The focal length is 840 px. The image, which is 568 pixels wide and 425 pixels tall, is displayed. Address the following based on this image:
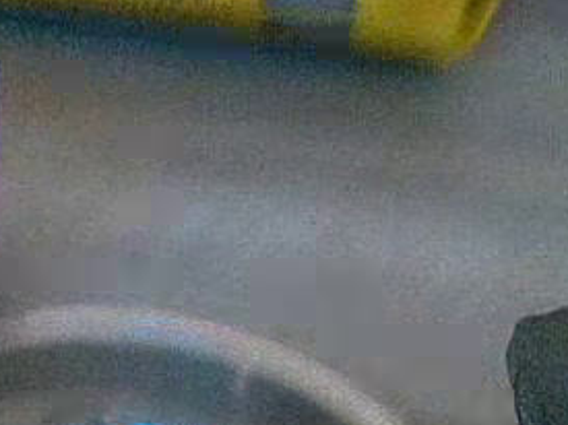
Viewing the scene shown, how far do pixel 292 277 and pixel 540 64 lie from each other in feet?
0.515

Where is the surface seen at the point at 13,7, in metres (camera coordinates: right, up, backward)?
(-0.105, 0.080, -0.318)

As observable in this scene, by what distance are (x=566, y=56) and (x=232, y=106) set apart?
0.134m

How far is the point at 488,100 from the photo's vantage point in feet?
1.026

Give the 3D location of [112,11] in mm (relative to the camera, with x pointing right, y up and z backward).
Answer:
(-63, 73, -304)

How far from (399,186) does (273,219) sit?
0.044 m

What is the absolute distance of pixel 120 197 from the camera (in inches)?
10.03

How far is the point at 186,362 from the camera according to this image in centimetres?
16.6

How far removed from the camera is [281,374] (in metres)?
0.163

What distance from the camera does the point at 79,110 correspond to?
0.959 feet

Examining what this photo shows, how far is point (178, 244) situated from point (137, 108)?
0.076 meters

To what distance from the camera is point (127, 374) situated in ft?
0.546

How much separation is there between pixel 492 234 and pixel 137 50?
0.156m

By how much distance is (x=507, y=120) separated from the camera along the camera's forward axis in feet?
0.992

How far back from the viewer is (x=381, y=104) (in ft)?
1.004

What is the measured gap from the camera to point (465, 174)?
0.276 m

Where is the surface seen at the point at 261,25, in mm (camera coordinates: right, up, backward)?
(-9, 64, -293)
